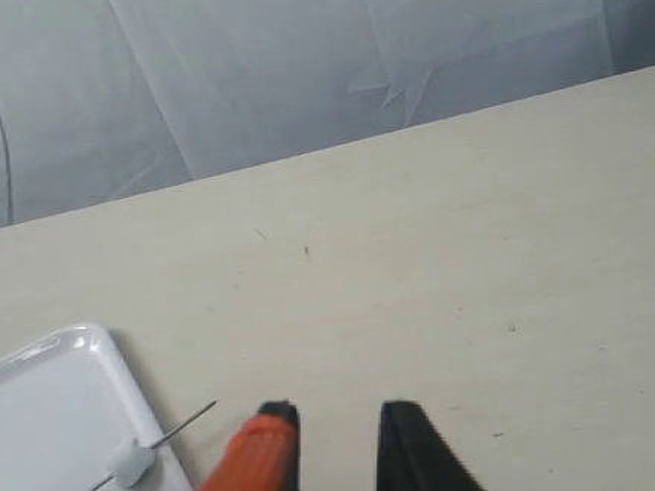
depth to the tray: 455 millimetres
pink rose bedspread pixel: pink rose bedspread not found
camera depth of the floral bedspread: not in frame
